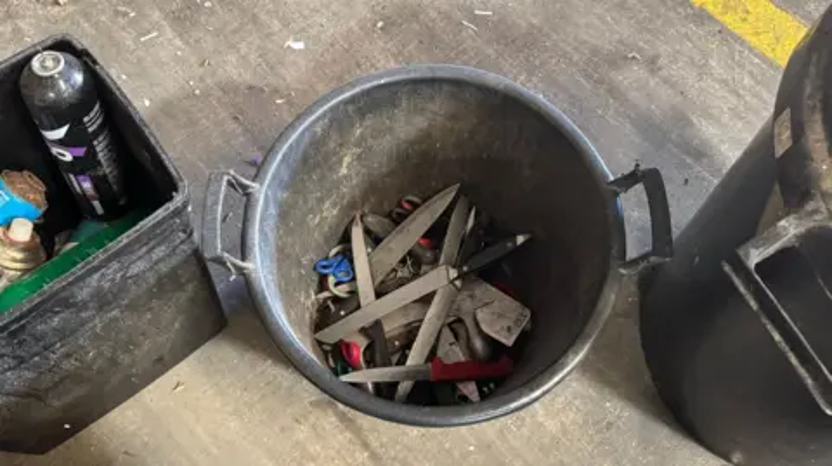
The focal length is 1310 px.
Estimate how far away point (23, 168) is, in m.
1.721
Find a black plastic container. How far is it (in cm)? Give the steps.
Location: (429, 160)
Opposite edges: (210, 191), (671, 239)
Size in pixels = sqrt((671 - 210)^2 + (239 - 191)^2) = 463 px
True size: about 61.4 cm
Depth = focal length * true size / size in pixels = 1310 * 61.4 / 463 = 173.7 cm
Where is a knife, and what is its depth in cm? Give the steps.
Location: (416, 290)
Opposite edges: (316, 338), (531, 236)
Size in pixels = sqrt((531 - 316)^2 + (338 - 236)^2) = 238 px
True size: about 32.9 cm
Depth = focal length * true size / size in pixels = 1310 * 32.9 / 238 = 181.1 cm
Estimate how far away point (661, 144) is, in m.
2.006
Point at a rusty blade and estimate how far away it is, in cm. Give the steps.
Location: (441, 295)
Opposite edges: (403, 401), (467, 200)
Size in pixels = sqrt((467 - 403)^2 + (401 - 200)^2) = 211 px
True size: about 29.2 cm
Depth = focal length * true size / size in pixels = 1310 * 29.2 / 211 = 181.3 cm
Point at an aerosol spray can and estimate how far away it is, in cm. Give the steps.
Location: (75, 130)
Opposite edges: (42, 52), (113, 217)
Size in pixels = sqrt((113 - 42)^2 + (217 - 52)^2) = 180 px
True size: about 21.5 cm
Depth = focal length * true size / size in pixels = 1310 * 21.5 / 180 = 156.5 cm
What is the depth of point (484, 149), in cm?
181.5
